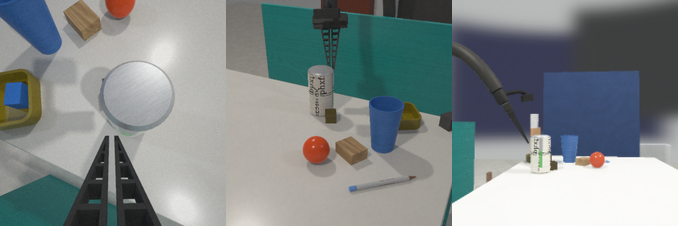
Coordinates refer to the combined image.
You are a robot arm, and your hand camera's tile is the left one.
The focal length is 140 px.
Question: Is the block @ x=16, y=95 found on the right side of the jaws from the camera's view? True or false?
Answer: False.

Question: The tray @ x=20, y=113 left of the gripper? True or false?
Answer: True.

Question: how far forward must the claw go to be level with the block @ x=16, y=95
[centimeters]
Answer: 10.0 centimeters.

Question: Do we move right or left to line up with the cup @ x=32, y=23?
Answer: Left.

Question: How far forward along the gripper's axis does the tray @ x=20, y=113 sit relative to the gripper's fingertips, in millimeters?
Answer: 114 millimeters.

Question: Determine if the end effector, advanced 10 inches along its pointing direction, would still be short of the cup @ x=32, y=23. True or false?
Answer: False.

